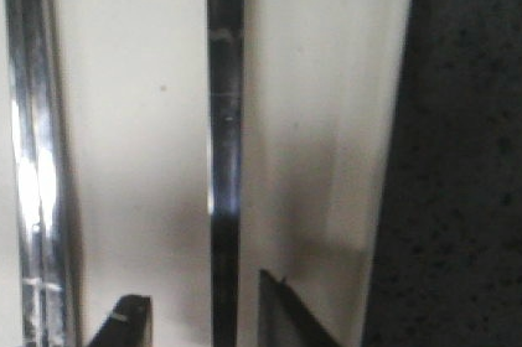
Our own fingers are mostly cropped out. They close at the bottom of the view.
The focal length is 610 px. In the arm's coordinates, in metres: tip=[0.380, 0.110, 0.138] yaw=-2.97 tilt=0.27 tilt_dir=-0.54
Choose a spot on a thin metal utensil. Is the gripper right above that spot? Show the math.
Thin metal utensil: at (50, 319)
Where the gripper would land: (230, 296)
Gap right in the picture ~ -0.045 m
Gap up in the picture ~ -0.008 m
Picture right, in the arm's axes = (cos(yaw), sin(yaw)) = (cos(-2.97), sin(-2.97)) = (-0.985, -0.171)
Picture up, in the arm's axes = (-sin(yaw), cos(yaw)) = (0.171, -0.985)
Move = gap right * picture right + gap up * picture up = -0.045 * (-0.985, -0.171) + (-0.008) * (0.171, -0.985) = (0.043, 0.016) m
Goal = tip + move = (0.380, 0.110) + (0.043, 0.016) = (0.423, 0.126) m
Length of the move = sqrt(0.043**2 + 0.016**2) = 0.046 m
Lined up (within 0.02 m)? 0.046 >= 0.02, so no
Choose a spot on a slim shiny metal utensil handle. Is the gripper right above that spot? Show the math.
Slim shiny metal utensil handle: at (221, 155)
Where the gripper would land: (230, 296)
Gap right in the picture ~ -0.001 m
Gap up in the picture ~ 0.033 m
Picture right, in the arm's axes = (cos(yaw), sin(yaw)) = (cos(-2.97), sin(-2.97)) = (-0.985, -0.171)
Picture up, in the arm's axes = (-sin(yaw), cos(yaw)) = (0.171, -0.985)
Move = gap right * picture right + gap up * picture up = -0.001 * (-0.985, -0.171) + 0.033 * (0.171, -0.985) = (0.007, -0.032) m
Goal = tip + move = (0.380, 0.110) + (0.007, -0.032) = (0.387, 0.078) m
Length of the move = sqrt(0.007**2 + (-0.032)**2) = 0.033 m
Lined up (within 0.02 m)? 0.033 >= 0.02, so no
